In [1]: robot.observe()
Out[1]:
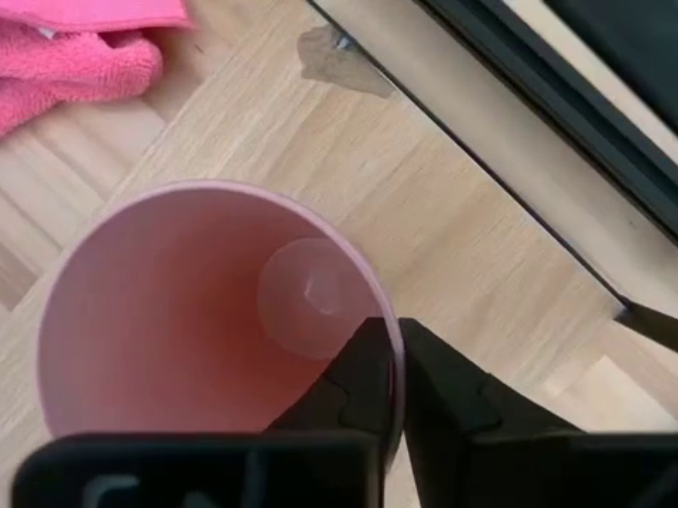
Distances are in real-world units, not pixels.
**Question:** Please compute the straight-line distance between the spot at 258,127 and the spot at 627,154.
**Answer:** Roughly 167 millimeters in a straight line.

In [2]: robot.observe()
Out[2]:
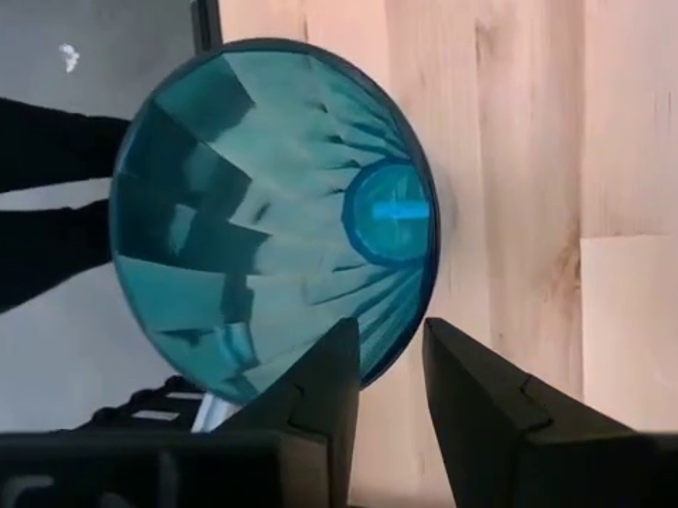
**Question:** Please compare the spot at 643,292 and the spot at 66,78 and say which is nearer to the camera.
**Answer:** The nearer one is the spot at 643,292.

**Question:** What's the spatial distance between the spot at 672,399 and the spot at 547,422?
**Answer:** Around 208 millimeters, point to point.

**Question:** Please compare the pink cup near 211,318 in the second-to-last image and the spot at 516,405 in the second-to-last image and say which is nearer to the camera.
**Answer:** The spot at 516,405 in the second-to-last image is in front.

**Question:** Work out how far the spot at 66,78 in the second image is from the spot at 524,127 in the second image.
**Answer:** Around 1443 millimeters, point to point.

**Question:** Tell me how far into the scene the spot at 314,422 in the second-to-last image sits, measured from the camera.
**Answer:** That's 60 millimeters.

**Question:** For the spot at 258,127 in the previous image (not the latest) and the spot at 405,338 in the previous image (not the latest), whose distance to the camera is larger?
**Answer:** Looks like the spot at 258,127 in the previous image (not the latest).

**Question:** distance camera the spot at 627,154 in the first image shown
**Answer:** It's about 204 millimeters away.

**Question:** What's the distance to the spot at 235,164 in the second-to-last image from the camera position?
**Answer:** Looks like 202 millimeters.

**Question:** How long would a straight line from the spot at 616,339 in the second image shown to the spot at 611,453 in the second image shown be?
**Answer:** approx 207 millimeters

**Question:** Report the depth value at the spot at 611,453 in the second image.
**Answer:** Close to 42 millimeters.

